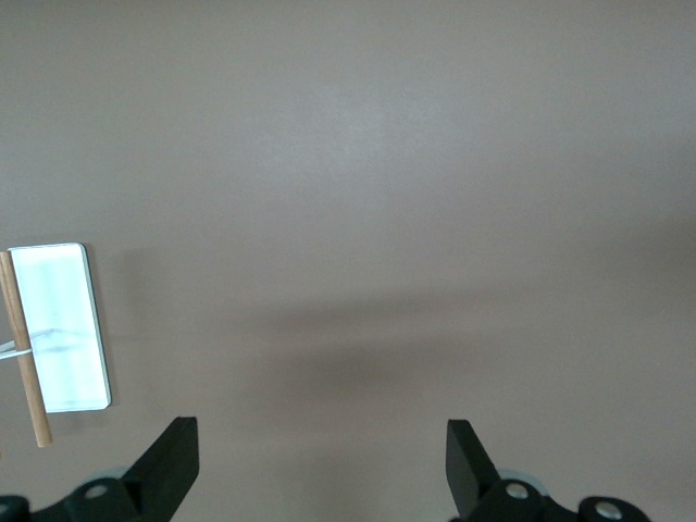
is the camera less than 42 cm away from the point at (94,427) no
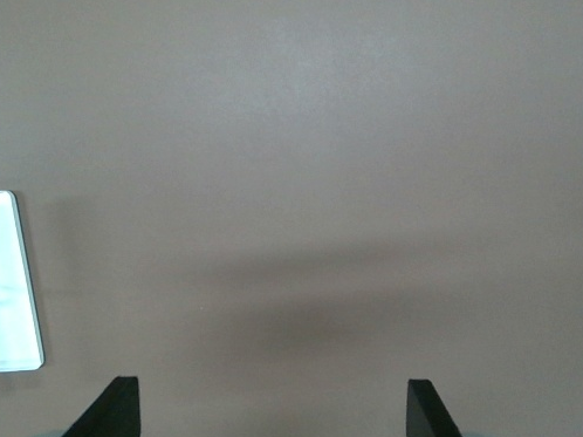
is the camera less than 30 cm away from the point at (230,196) no
